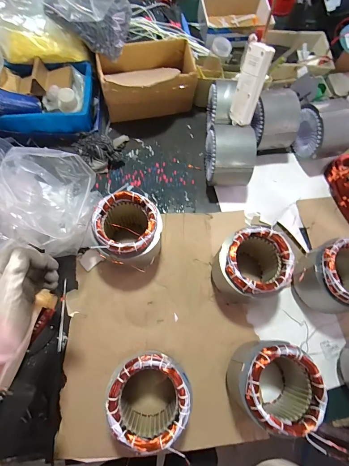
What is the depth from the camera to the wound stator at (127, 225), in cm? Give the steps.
Opposite edges: (127, 190), (127, 265)
Actual span across the line of sight ≈ 17.9 cm
Span in the image = 265 - 190 = 75 px
Focal length ≈ 270 px
Depth = focal length × actual span / span in the image = 270 × 17.9 / 75 = 64.4 cm
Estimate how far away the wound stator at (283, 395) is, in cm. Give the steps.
Opposite edges: (226, 390), (326, 390)
Actual span across the line of sight ≈ 20.2 cm
Span in the image = 326 - 226 = 100 px
Depth = focal length × actual span / span in the image = 270 × 20.2 / 100 = 54.5 cm
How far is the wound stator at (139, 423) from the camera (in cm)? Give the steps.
Opposite edges: (148, 352), (148, 454)
Actual span across the line of sight ≈ 20.0 cm
Span in the image = 454 - 352 = 102 px
Depth = focal length × actual span / span in the image = 270 × 20.0 / 102 = 52.9 cm
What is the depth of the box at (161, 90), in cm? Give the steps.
Opposite edges: (100, 85), (197, 71)
Actual span across the line of sight ≈ 29.6 cm
Span in the image = √((197 - 100)² + (85 - 71)²) = 98 px
Depth = focal length × actual span / span in the image = 270 × 29.6 / 98 = 81.6 cm
